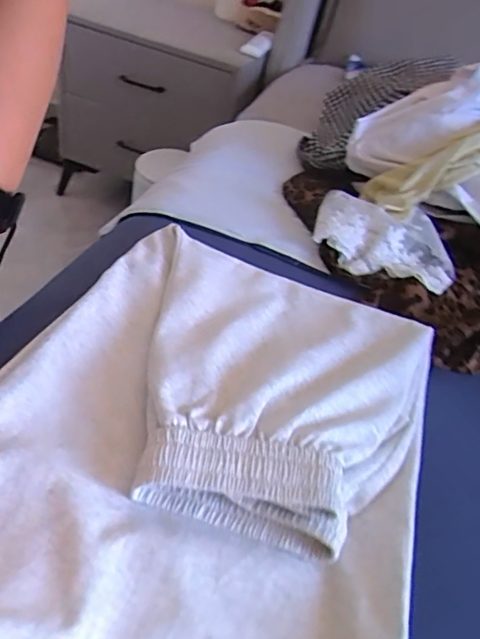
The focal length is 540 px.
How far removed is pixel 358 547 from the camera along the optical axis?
1.224ft

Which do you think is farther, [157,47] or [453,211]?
[157,47]

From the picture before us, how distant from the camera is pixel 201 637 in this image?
317 millimetres

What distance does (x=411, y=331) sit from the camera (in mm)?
532

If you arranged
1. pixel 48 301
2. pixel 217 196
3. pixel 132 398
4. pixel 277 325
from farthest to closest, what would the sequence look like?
1. pixel 217 196
2. pixel 48 301
3. pixel 277 325
4. pixel 132 398

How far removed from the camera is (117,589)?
327 mm

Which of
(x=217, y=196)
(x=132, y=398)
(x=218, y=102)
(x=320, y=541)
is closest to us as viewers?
(x=320, y=541)

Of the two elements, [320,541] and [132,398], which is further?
[132,398]

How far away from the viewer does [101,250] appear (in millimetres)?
671

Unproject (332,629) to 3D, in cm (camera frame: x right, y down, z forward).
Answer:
(5.7, 19.1, 33.2)

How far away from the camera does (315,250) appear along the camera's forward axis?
64.3cm

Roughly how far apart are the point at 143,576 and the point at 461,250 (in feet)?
1.696

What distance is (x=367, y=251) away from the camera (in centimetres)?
62.8

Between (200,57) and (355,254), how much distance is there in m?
0.693

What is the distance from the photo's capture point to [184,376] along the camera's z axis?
42.6 cm

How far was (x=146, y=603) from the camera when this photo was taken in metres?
0.324

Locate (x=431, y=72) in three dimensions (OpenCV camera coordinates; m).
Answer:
(0.282, -0.365, 0.798)

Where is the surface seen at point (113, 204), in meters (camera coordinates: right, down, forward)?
(-0.316, -0.287, 1.340)

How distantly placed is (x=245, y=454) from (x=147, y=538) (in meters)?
0.086

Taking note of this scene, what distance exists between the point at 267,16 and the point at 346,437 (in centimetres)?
100.2

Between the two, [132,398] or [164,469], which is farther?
[132,398]

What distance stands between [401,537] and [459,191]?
1.346 feet

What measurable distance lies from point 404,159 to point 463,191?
80 millimetres
